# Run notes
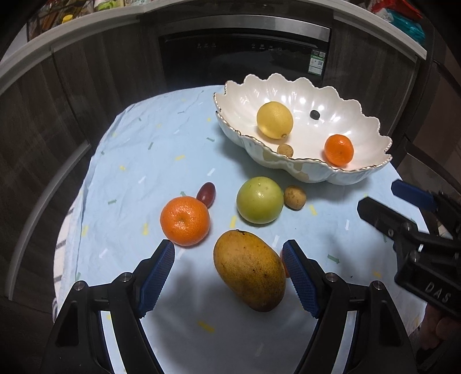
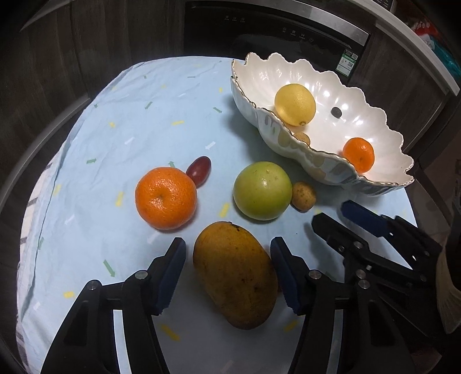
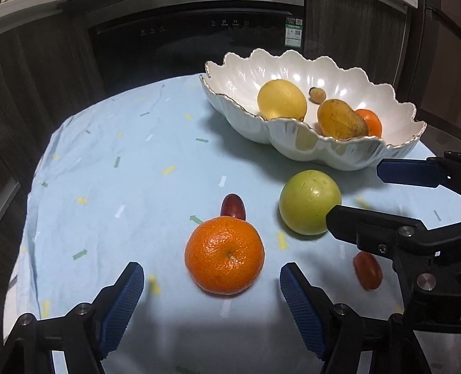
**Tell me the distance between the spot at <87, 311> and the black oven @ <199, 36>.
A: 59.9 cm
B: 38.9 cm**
A

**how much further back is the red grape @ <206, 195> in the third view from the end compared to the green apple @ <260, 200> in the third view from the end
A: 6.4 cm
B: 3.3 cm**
B

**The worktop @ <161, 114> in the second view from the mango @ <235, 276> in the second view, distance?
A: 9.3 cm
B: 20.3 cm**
B

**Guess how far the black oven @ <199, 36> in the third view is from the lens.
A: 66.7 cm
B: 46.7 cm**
B

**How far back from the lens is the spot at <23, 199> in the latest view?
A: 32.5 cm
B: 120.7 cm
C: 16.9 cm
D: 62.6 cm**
A

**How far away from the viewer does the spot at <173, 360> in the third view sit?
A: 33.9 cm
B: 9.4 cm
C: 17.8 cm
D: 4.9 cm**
B

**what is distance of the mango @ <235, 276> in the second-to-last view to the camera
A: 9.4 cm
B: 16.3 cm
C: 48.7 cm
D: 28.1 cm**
A

